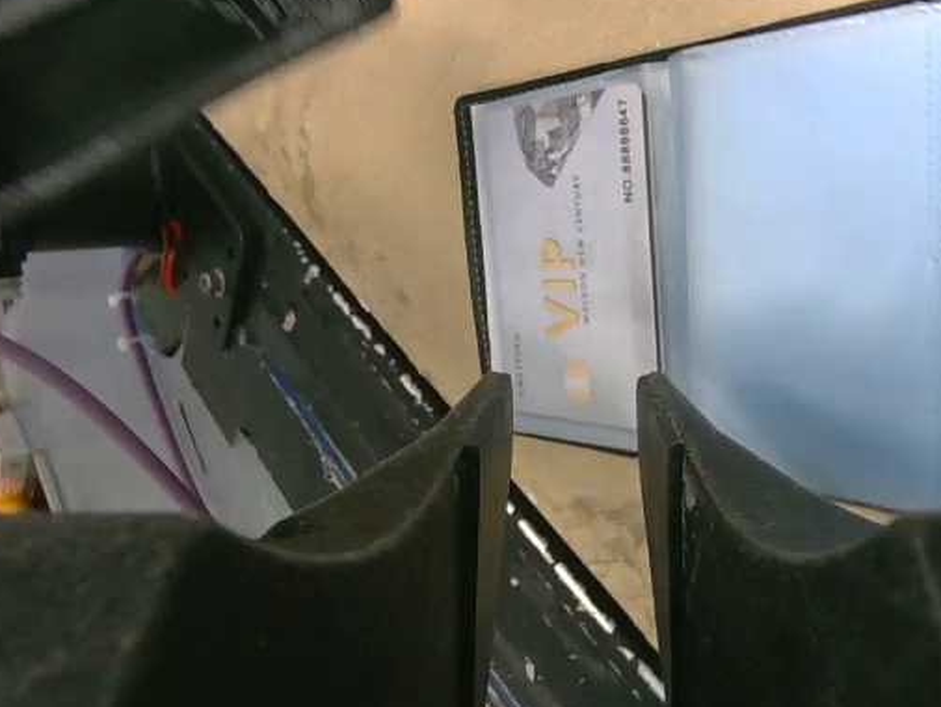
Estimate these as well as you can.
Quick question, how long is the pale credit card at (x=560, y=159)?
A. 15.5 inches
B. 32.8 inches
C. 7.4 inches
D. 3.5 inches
D

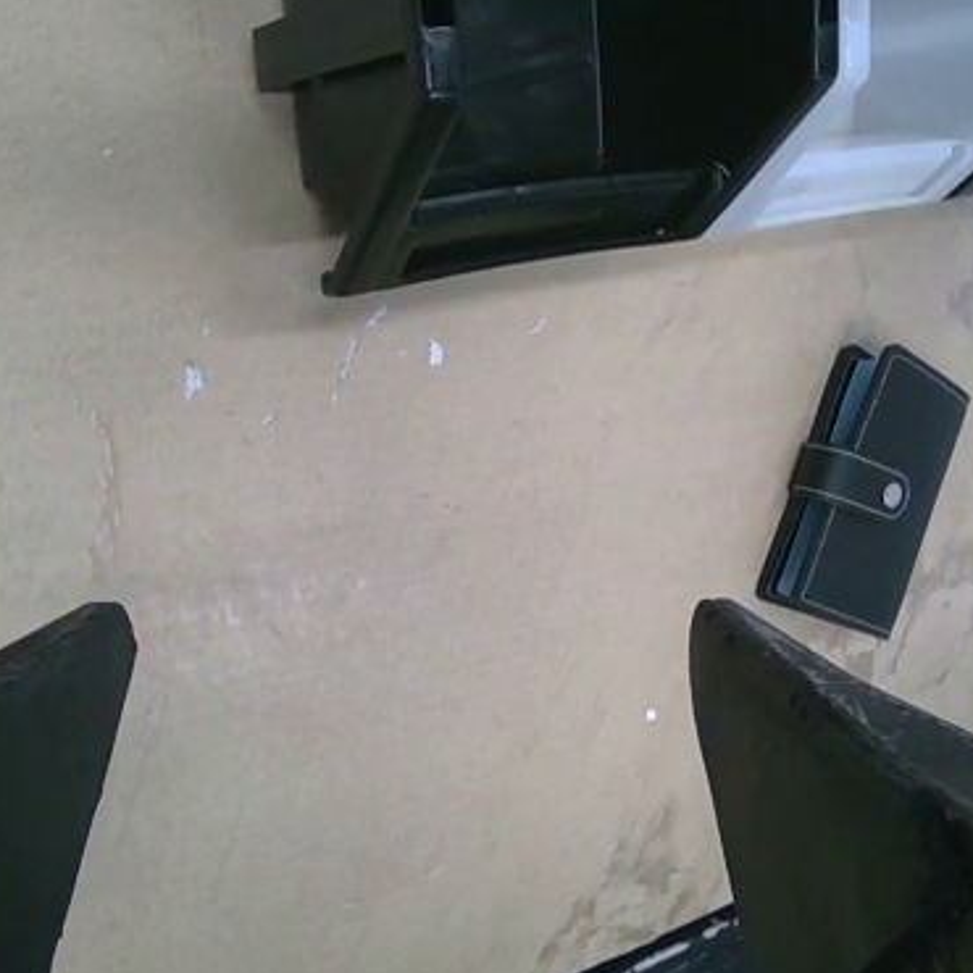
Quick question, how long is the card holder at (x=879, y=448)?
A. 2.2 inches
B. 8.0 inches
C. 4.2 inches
C

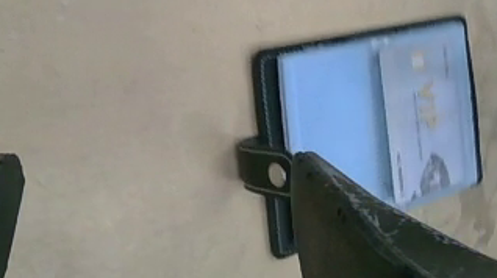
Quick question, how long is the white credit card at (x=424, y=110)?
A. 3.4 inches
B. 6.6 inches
A

